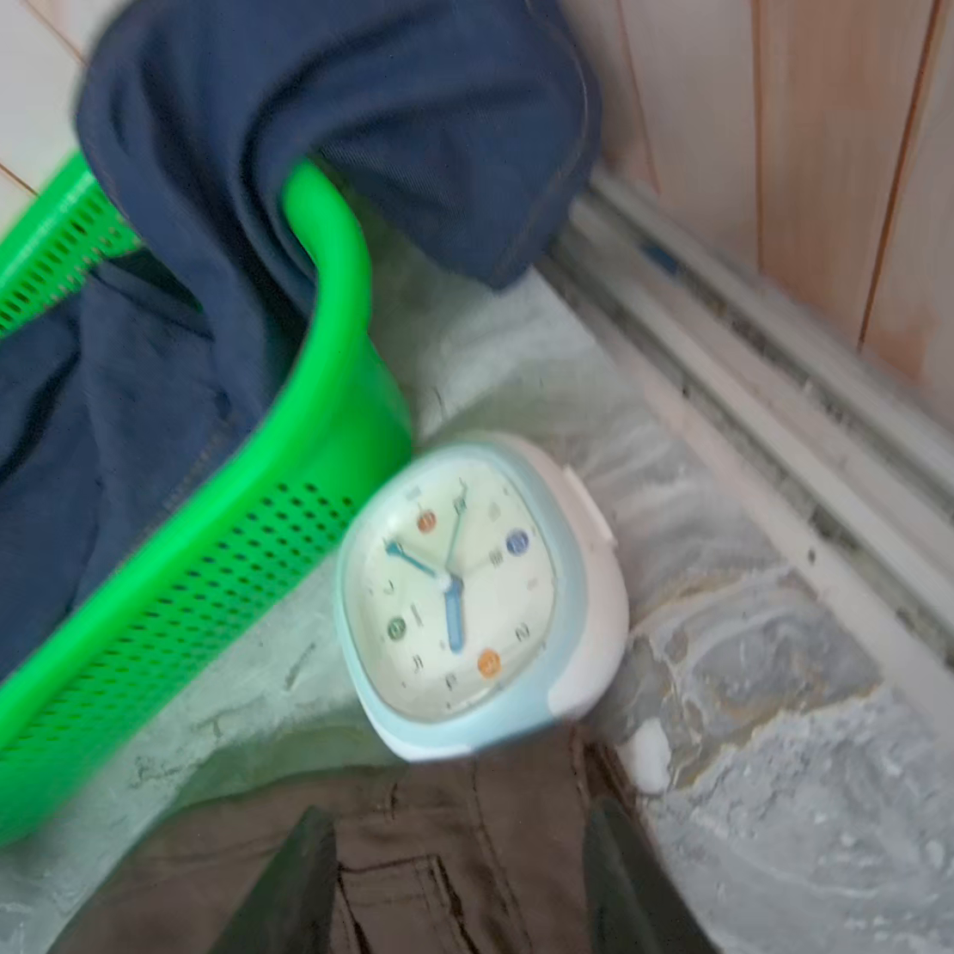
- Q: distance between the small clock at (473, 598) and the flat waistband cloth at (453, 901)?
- 8.1 cm or so.
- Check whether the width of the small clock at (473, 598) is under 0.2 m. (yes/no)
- yes
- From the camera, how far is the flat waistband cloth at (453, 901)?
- I'd estimate 16.4 cm.
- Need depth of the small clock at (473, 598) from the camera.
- The small clock at (473, 598) sits about 18.9 cm away.
